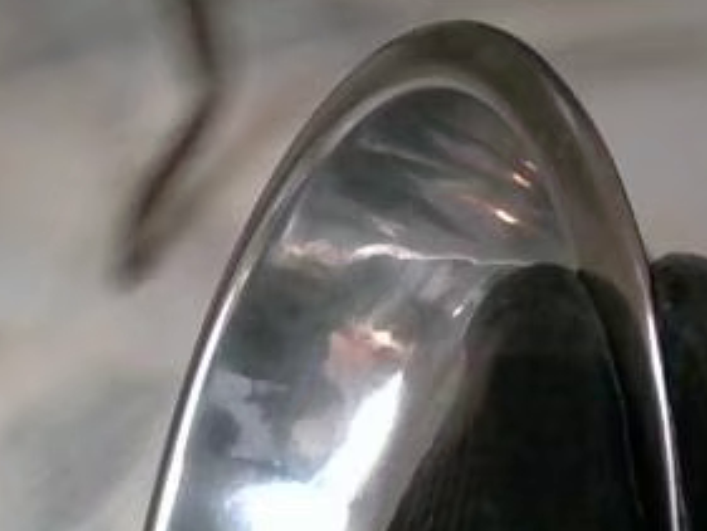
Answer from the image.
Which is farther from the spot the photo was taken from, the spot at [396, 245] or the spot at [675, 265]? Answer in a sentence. Between the spot at [396, 245] and the spot at [675, 265], the greater distance from the camera belongs to the spot at [396, 245].
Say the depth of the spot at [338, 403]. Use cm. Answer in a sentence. The z-distance from the camera to the spot at [338, 403] is 20.8 centimetres.
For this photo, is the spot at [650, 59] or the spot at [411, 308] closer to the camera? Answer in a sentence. Between the spot at [411, 308] and the spot at [650, 59], the nearer to the camera turns out to be the spot at [411, 308].
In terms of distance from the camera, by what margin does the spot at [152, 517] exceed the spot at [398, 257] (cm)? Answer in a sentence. The extra depth of the spot at [152, 517] over the spot at [398, 257] is 3.7 centimetres.
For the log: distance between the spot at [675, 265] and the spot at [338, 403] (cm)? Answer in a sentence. Measured in 3D, the distance from the spot at [675, 265] to the spot at [338, 403] is 13.1 centimetres.
